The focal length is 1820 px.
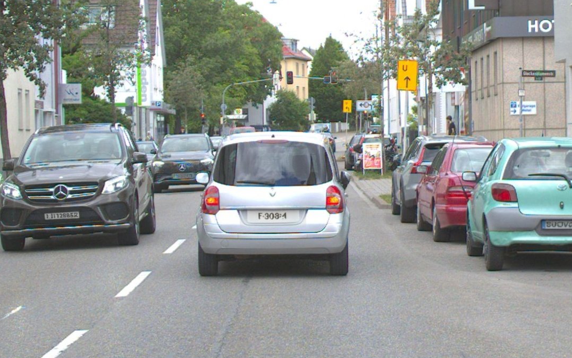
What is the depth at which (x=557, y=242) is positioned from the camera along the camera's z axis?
2019cm

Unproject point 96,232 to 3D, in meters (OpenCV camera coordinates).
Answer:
(-2.71, 0.76, 26.16)

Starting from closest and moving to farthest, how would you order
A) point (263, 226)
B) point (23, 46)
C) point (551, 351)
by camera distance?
point (551, 351), point (263, 226), point (23, 46)

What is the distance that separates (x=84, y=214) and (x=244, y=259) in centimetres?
727

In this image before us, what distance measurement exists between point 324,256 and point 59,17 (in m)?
21.4

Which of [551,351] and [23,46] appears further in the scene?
[23,46]

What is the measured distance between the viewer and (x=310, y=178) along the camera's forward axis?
1895 centimetres

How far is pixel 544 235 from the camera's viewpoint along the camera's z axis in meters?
20.1

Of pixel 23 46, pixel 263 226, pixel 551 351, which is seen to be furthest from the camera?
pixel 23 46

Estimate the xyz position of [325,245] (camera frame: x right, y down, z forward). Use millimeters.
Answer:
(404, 683, 18934)

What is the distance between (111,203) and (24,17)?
14.5m

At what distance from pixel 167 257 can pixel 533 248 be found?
5.71m

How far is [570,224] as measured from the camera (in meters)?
20.1

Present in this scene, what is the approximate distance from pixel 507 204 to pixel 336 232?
7.64 feet

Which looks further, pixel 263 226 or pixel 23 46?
pixel 23 46

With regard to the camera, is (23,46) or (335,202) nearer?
(335,202)

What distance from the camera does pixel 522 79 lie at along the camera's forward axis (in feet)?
183

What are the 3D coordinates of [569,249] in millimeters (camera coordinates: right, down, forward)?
(3146, 769, 20131)

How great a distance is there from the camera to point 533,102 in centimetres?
5582

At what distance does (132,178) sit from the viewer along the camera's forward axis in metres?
26.2

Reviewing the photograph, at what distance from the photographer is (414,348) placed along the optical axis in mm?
13686

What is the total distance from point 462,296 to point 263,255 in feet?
7.29

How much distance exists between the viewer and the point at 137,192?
26.2m
